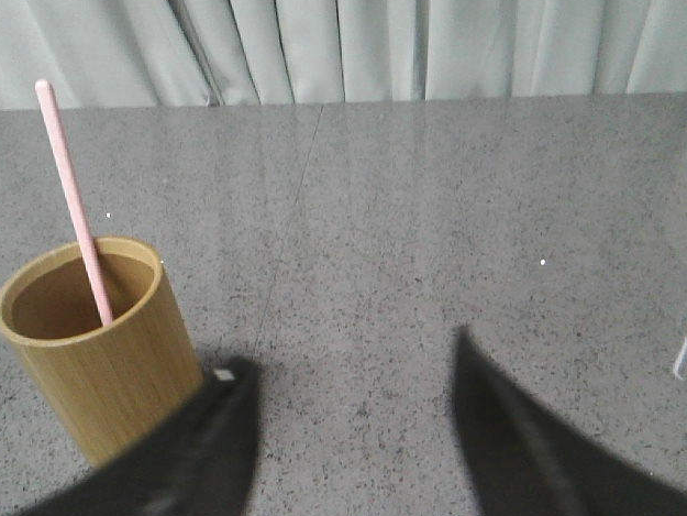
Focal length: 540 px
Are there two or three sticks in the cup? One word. One
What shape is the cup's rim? The cup's rim is round.
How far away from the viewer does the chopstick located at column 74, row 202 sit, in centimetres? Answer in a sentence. The depth is 29.3 centimetres.
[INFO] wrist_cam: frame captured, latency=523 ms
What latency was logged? The logged latency was 523 ms.
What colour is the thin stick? Light pink
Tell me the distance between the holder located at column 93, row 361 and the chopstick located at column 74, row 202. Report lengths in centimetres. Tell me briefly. Looks like 9.0 centimetres.
